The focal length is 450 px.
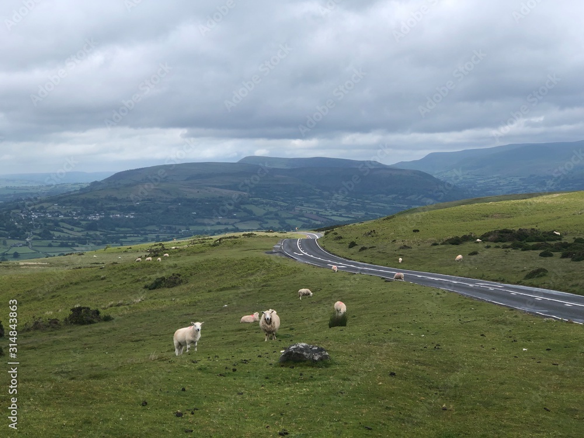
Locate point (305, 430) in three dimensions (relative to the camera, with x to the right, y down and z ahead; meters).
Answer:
(0.41, 6.39, 13.54)

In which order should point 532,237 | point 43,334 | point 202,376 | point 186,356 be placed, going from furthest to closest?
point 532,237 > point 43,334 > point 186,356 > point 202,376

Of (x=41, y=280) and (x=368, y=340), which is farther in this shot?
(x=41, y=280)

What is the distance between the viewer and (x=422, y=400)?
16594 mm

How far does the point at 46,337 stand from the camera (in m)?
38.5

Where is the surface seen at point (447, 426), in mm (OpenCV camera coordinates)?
(5013, 6668, 14445)

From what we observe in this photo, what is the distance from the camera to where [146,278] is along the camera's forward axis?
6738 cm

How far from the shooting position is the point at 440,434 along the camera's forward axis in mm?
13867

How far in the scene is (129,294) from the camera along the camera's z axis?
60.3 metres

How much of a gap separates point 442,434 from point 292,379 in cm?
655

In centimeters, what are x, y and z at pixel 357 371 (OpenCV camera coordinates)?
(282, 658, 1939)

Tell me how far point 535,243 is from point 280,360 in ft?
185

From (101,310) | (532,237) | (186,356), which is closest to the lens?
(186,356)

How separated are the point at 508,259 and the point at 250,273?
3397 cm

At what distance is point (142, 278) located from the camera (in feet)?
222

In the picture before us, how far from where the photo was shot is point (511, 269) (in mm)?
52250

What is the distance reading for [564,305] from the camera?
35.3 m

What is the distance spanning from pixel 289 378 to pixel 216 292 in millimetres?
38041

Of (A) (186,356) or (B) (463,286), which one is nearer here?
(A) (186,356)

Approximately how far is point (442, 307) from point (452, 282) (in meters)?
14.3

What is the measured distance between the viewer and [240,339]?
28922mm

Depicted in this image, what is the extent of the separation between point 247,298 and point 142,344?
61.3 feet

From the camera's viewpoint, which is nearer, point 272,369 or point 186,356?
point 272,369
